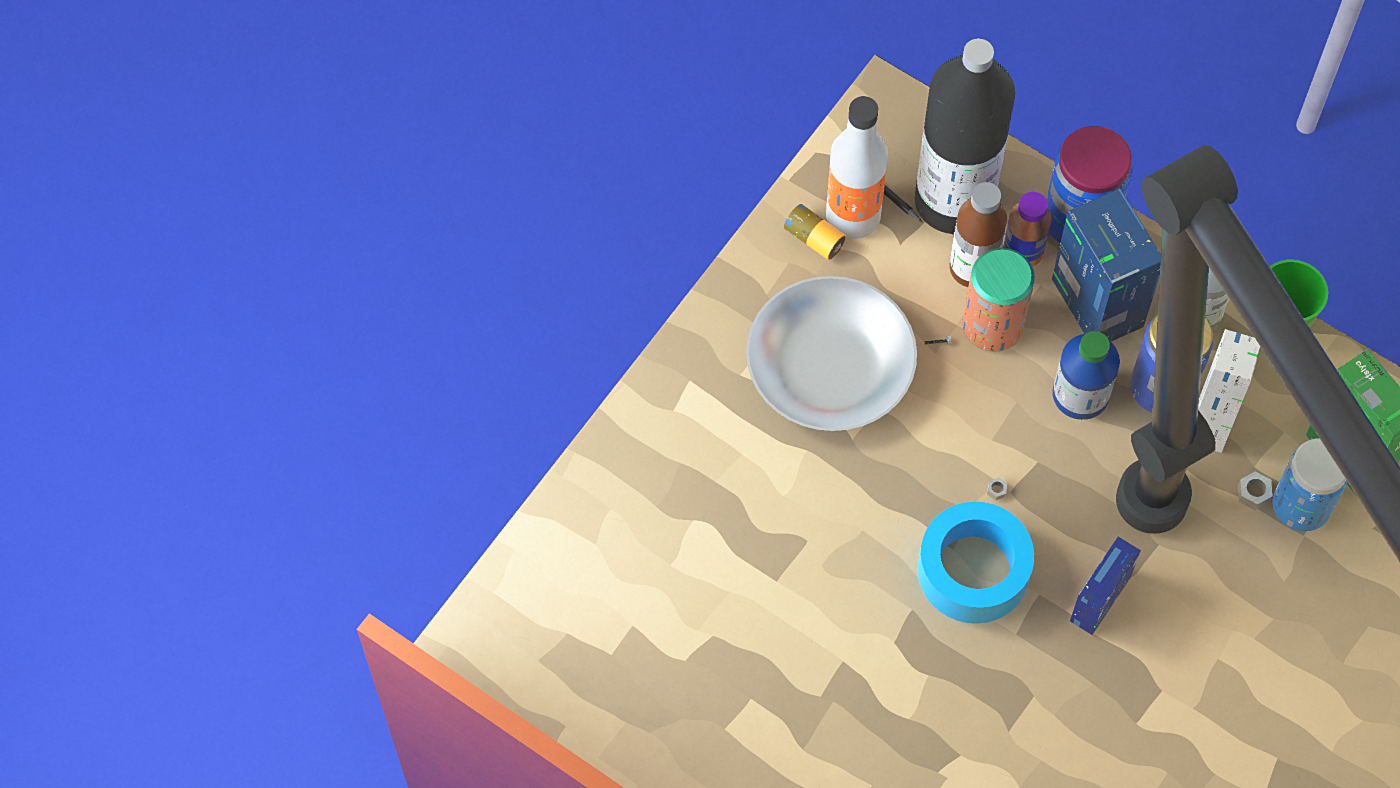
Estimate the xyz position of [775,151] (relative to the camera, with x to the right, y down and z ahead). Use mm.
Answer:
(110, -353, 4236)

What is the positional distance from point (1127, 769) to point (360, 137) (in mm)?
1780

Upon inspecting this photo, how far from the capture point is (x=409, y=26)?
4325 millimetres

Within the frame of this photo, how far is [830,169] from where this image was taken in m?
3.079

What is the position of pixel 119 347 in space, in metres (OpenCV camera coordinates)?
(-0.819, -0.066, 4.109)

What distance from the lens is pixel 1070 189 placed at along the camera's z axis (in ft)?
10.031

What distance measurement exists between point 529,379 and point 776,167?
48.7 centimetres

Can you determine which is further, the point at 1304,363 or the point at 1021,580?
the point at 1021,580

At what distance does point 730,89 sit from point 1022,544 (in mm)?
1466

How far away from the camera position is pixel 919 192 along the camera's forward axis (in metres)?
3.149

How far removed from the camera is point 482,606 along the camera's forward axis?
118.03 inches

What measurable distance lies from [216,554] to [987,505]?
1380 mm

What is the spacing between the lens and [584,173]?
422.2 cm

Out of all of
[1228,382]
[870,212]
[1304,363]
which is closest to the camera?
[1304,363]

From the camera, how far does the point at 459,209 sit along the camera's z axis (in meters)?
4.198

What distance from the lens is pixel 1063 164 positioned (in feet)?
10.003

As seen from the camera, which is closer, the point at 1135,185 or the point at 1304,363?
the point at 1304,363
